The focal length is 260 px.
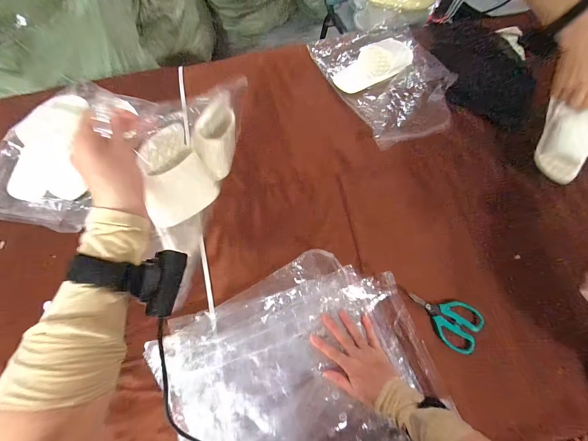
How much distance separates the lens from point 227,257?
0.540m

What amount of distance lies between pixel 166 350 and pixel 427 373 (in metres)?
0.473

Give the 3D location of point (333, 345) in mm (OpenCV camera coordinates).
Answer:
(75, 236, 491)

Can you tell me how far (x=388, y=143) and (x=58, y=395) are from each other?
623 mm

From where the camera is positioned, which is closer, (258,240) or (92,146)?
(92,146)

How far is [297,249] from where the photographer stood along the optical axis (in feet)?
1.786

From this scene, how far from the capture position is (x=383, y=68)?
660 mm

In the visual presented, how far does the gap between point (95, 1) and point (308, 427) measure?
1252 mm

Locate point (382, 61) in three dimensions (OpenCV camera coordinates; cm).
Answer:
(22.9, -41.4, 67.8)

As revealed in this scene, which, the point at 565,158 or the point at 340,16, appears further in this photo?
the point at 340,16

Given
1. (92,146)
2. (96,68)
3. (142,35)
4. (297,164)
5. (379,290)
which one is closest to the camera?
(92,146)

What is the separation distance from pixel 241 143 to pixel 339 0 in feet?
3.489

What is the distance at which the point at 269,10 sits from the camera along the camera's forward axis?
1.646 m

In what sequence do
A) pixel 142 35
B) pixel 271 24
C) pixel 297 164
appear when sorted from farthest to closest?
pixel 271 24
pixel 142 35
pixel 297 164

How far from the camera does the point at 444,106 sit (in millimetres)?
587

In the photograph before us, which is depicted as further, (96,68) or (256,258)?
(96,68)

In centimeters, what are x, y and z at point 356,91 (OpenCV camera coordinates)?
(15.6, -32.1, 64.9)

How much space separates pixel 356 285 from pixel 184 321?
1.083 feet

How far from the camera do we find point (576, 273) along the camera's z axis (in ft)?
1.620

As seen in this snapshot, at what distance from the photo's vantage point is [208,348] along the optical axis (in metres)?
0.478

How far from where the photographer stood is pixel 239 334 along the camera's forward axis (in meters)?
0.488

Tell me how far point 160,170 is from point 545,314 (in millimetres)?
806

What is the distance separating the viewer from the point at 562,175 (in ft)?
1.858
